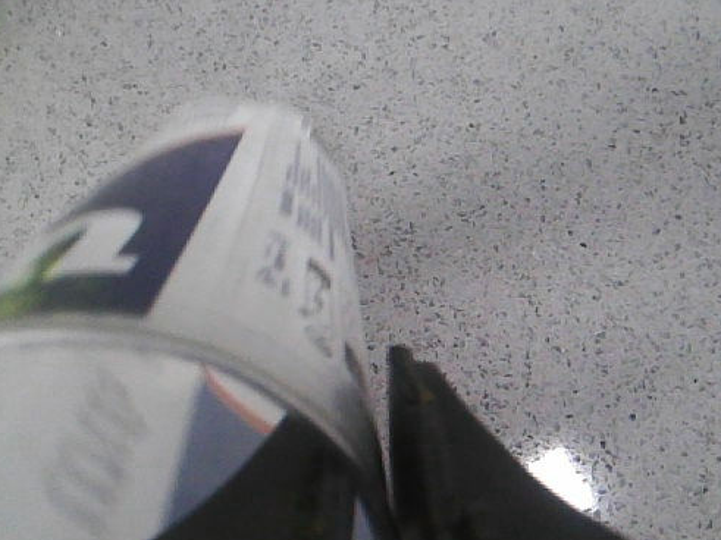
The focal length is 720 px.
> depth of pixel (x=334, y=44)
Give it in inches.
Around 13 inches
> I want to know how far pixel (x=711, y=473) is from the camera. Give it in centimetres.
Around 27 centimetres
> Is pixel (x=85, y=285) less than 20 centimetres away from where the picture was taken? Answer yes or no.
Yes
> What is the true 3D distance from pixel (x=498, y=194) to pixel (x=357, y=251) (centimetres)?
Around 6 centimetres
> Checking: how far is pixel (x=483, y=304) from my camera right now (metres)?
Around 0.29 metres
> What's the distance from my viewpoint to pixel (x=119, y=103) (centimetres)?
Around 31 centimetres
